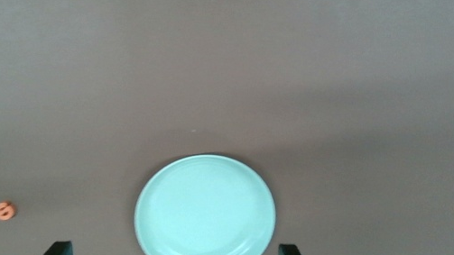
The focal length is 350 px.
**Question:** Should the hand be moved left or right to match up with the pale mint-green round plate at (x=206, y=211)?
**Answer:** right

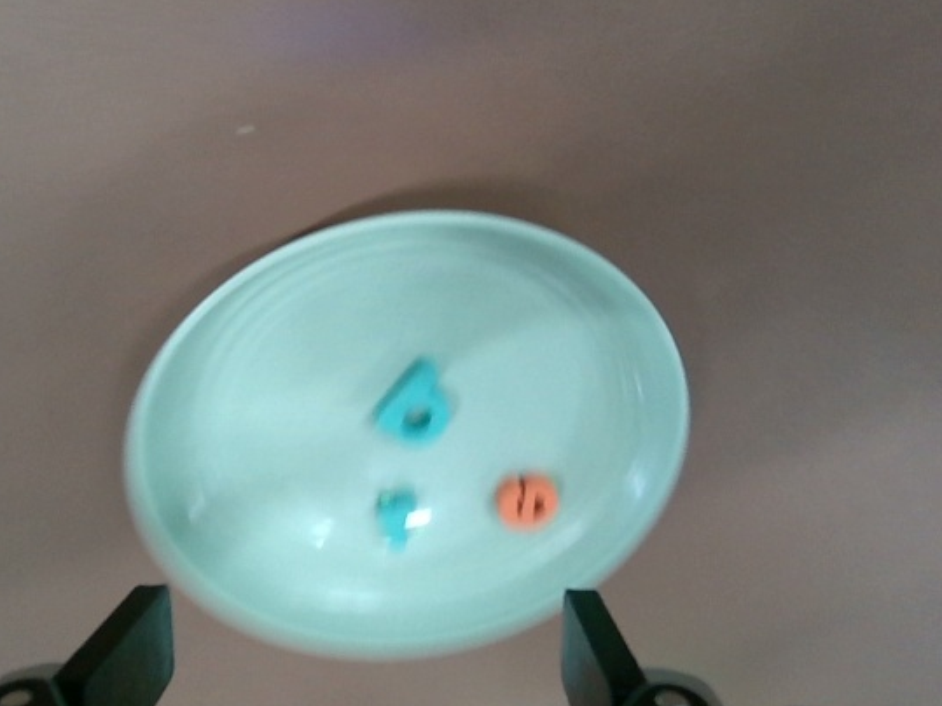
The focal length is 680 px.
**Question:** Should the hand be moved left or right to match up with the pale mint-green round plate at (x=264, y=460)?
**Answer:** left

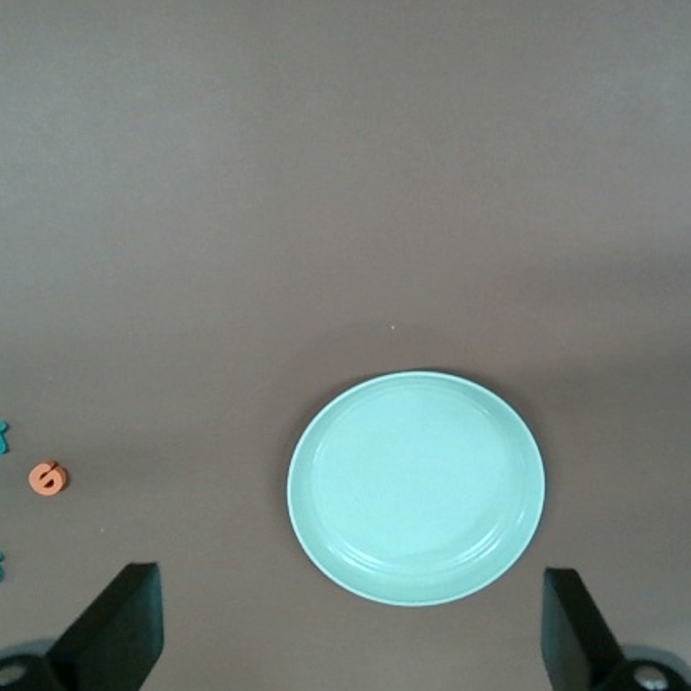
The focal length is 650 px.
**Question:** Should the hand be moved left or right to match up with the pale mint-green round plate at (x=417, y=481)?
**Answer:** right

